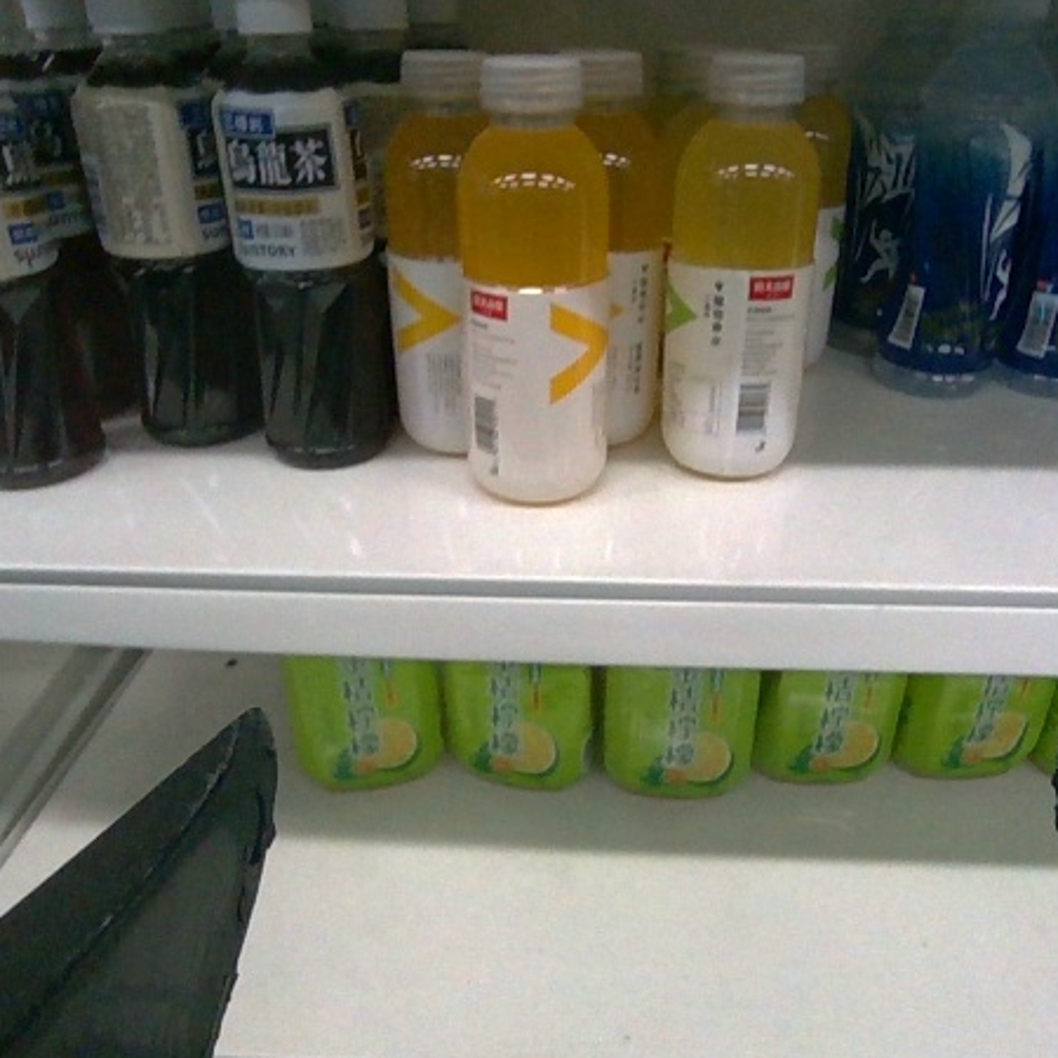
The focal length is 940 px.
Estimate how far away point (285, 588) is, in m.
0.388
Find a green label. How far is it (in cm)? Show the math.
Location: (518, 718)
Edges: (450, 726), (591, 726)
Span in the image = 591 - 450 = 141 px
True span ≈ 9.0 cm
Depth = focal length × true span / span in the image = 940 × 9.0 / 141 = 60.0 cm
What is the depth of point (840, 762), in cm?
60.5
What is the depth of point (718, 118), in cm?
39.8
